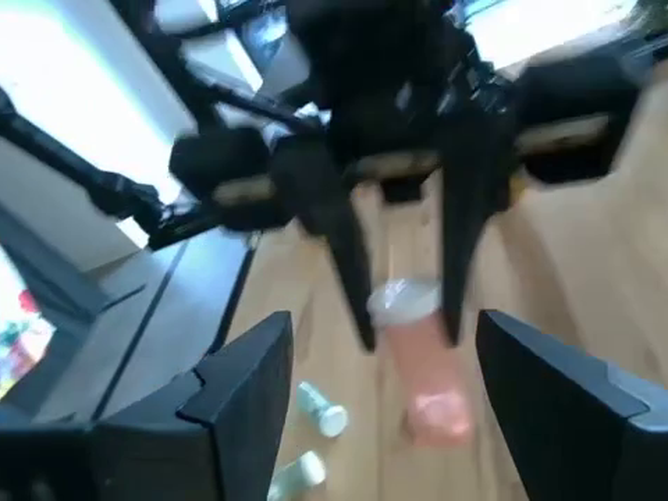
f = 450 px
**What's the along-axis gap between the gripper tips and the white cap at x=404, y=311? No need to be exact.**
That'd be 0.06 meters.

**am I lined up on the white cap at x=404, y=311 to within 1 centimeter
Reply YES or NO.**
NO

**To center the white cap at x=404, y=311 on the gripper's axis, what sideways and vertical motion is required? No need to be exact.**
It's 0.01 meters to the right and 0.03 meters down.

